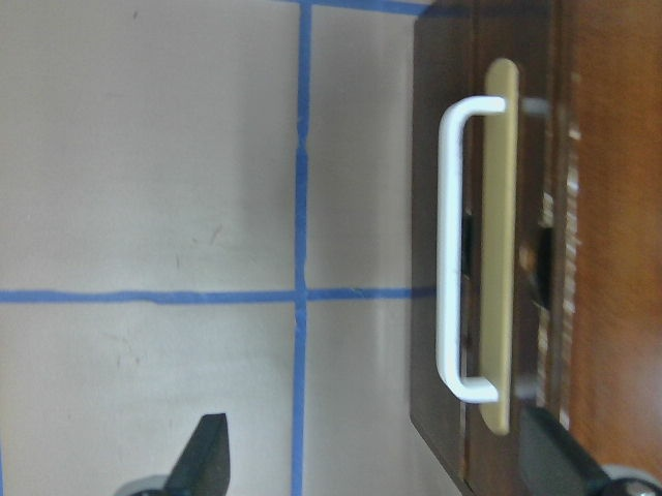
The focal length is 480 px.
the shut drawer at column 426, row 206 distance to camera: 38.0 cm.
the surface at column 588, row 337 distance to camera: 23.1 cm.
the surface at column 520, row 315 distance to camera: 25.2 cm.
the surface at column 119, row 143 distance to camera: 36.3 cm.
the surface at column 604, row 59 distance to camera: 22.0 cm.
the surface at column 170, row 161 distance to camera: 37.1 cm.
